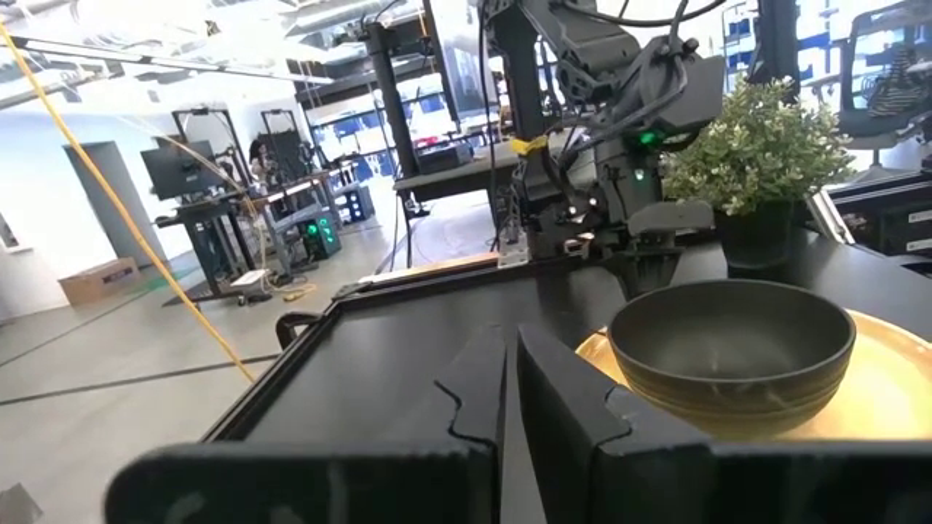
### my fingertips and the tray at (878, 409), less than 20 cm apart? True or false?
False

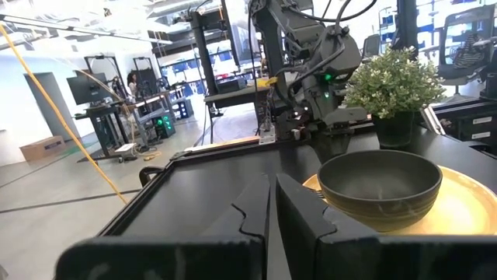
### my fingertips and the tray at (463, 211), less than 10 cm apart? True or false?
False

